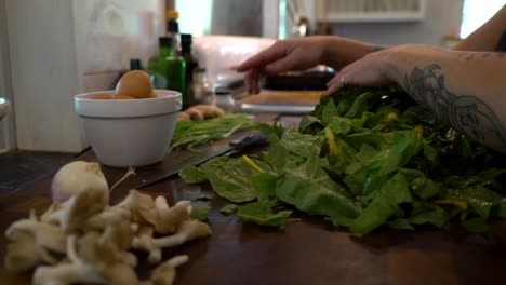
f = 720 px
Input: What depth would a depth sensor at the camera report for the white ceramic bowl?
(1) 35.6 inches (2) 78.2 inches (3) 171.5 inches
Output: (1) 35.6 inches
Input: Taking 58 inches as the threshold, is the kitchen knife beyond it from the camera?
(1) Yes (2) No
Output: (2) No
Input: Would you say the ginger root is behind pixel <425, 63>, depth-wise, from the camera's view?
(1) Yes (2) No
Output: (1) Yes
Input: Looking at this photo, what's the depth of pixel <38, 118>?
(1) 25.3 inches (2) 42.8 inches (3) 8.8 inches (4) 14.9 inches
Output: (2) 42.8 inches
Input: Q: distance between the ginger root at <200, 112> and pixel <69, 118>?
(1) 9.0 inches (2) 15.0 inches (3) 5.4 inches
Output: (1) 9.0 inches
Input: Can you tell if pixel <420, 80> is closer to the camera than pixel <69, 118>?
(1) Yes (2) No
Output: (1) Yes
